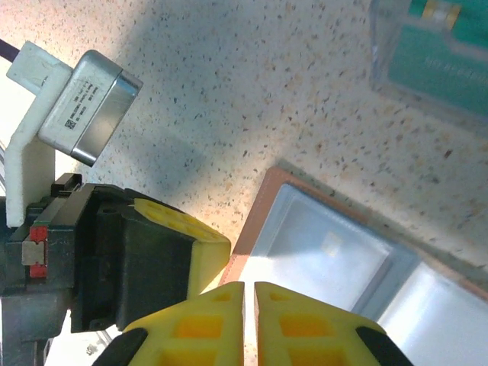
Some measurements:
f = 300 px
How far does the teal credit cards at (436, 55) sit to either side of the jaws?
Right by 6.8 centimetres.
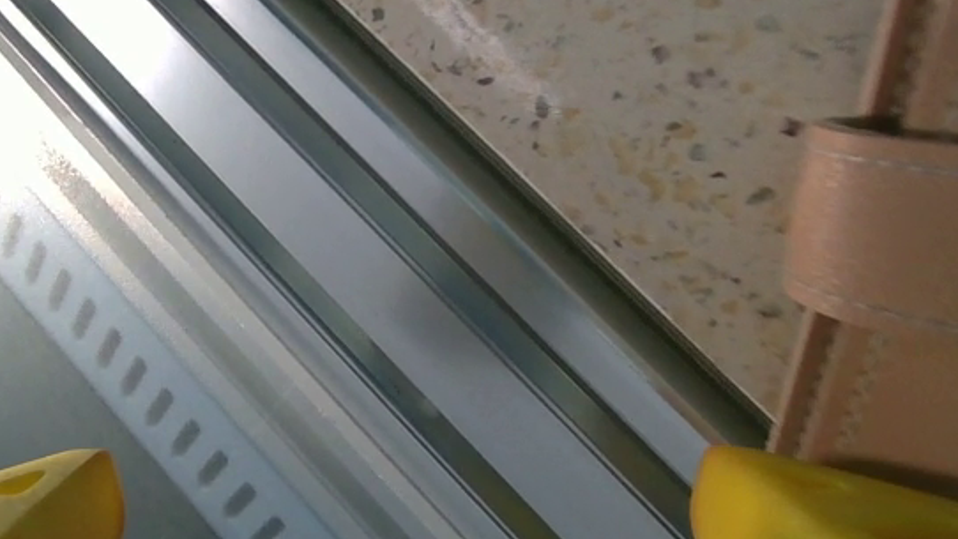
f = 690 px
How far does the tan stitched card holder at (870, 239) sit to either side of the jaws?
Right by 5.2 centimetres.
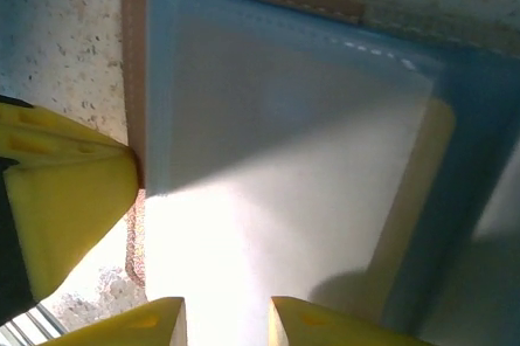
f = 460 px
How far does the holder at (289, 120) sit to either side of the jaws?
Right by 1.1 centimetres.
